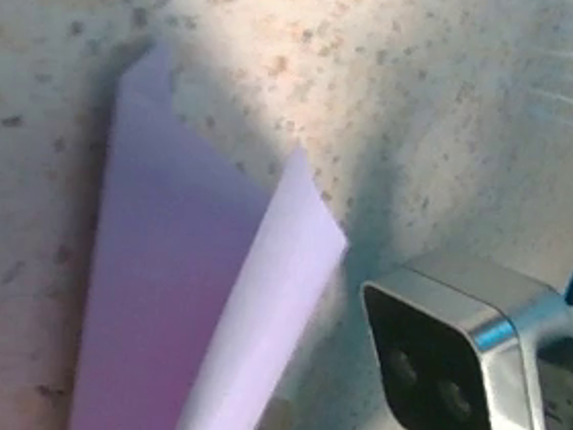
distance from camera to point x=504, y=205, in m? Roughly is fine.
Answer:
approx. 0.33 meters
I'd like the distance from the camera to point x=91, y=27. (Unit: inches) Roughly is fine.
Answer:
approx. 4 inches
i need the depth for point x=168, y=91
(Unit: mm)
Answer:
approx. 116 millimeters
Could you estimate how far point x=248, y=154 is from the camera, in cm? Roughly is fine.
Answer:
approx. 14 centimeters
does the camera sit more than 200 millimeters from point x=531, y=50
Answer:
yes
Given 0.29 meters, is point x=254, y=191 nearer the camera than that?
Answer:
yes
